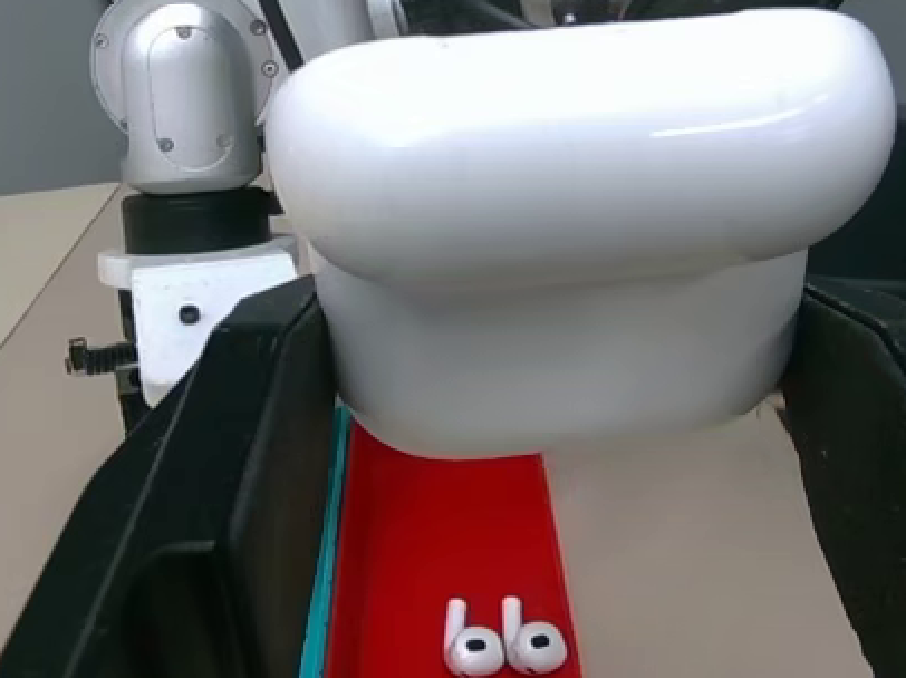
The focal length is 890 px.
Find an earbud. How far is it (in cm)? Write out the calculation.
Pixel: (532, 643)
Endpoints: (503, 635), (561, 635)
Apparent size = 561 - 503 = 58 px
True size: about 1.7 cm
Depth = focal length * true size / apparent size = 890 * 1.7 / 58 = 26.1 cm
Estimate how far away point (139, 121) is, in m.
0.263
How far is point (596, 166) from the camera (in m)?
0.068
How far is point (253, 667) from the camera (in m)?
0.064
